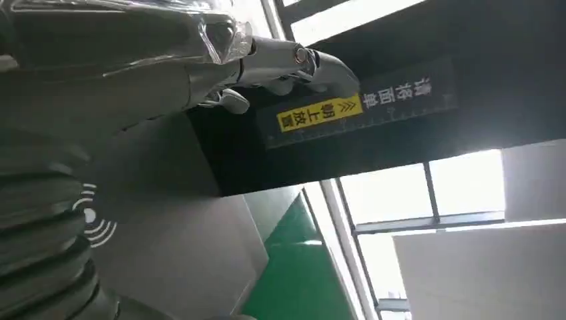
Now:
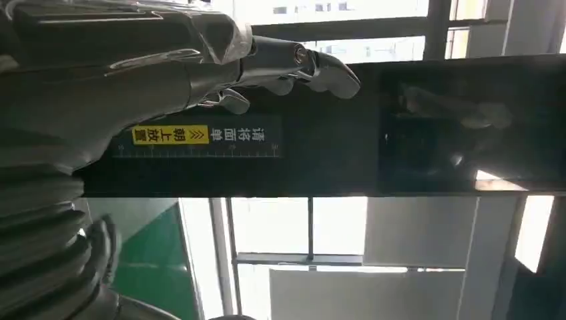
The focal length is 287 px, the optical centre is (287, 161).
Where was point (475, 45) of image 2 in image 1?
out of view
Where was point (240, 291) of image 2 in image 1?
[365, 260]
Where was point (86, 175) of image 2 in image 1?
[244, 171]
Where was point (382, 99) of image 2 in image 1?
out of view
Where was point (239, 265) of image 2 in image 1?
[359, 236]
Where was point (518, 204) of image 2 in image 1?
out of view
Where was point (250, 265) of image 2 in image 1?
[370, 234]
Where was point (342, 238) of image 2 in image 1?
[470, 194]
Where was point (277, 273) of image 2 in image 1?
[403, 238]
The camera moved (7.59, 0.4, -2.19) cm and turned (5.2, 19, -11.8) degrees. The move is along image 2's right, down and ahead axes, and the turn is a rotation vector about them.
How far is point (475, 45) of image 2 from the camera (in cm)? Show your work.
In image 1: out of view, so can't triangulate
Depth: about 202.1 cm
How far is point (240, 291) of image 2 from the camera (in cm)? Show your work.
In image 1: (365, 260)
Lens distortion: small
Without the rotation = (365, 260) rotated by (-5.2, -19, 11.8) degrees = (245, 292)
Parallax in x = 245 - 240 = 5 px, too small to triangulate
Depth: about 362.5 cm
